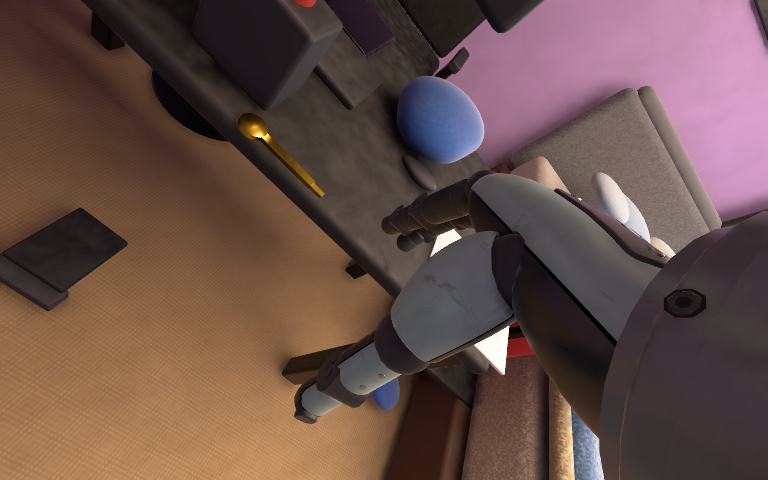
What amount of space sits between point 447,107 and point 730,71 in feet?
7.62

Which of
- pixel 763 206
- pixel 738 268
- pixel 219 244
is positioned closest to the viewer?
pixel 738 268

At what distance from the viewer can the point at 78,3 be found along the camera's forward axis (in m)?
1.09

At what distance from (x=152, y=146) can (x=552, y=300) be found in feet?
4.40

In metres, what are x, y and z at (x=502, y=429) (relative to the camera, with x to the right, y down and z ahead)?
(0.383, 0.613, 1.044)

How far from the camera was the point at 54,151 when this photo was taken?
902mm

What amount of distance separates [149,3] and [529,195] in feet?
1.78

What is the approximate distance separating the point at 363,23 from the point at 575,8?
1.88m

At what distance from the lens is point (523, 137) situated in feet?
8.12

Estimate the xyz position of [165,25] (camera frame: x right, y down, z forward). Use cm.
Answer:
(-27.7, -27.2, 40.9)

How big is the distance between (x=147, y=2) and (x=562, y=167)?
98.16 inches

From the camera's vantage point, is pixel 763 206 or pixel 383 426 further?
pixel 763 206

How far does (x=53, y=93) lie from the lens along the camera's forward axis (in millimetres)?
949

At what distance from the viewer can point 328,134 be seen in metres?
0.54

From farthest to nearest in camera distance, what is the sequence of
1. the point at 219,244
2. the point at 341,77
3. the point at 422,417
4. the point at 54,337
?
the point at 422,417, the point at 219,244, the point at 54,337, the point at 341,77

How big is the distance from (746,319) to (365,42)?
797 mm

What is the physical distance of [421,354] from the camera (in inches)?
3.40

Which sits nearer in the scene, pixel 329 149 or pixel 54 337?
pixel 329 149

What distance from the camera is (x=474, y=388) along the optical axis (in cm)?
125.8

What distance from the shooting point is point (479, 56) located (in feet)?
7.32

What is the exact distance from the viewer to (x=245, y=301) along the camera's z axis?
1.10 meters

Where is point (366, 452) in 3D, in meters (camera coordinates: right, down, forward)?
(-0.065, 0.789, 1.199)

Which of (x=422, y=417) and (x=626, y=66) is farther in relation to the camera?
(x=626, y=66)
